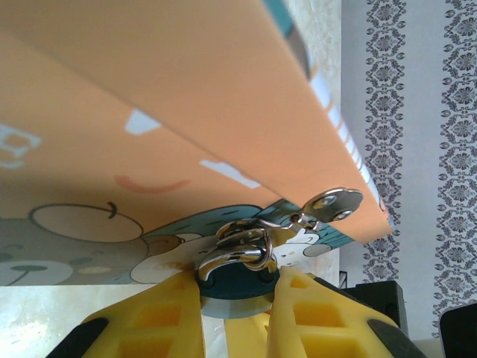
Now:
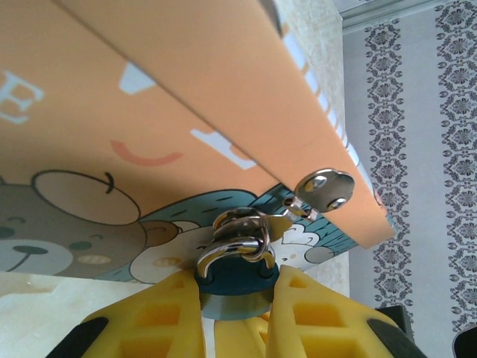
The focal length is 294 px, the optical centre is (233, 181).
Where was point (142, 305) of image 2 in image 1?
on the gripper
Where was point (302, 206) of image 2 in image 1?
moved
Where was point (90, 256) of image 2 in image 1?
moved
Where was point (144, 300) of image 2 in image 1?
on the gripper
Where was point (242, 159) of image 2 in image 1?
moved
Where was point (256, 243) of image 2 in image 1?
moved
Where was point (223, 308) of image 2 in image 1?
moved
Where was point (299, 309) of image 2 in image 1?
on the gripper
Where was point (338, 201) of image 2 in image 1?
moved
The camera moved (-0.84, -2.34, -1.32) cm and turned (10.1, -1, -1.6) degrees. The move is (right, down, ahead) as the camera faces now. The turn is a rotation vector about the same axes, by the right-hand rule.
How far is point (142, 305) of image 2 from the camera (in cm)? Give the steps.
Match in image 1: it moves with the camera, so can't triangulate
Depth ~ 7.0 cm
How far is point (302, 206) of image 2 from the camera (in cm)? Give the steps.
Match in image 1: it moved, so can't triangulate
Depth ~ 7.5 cm
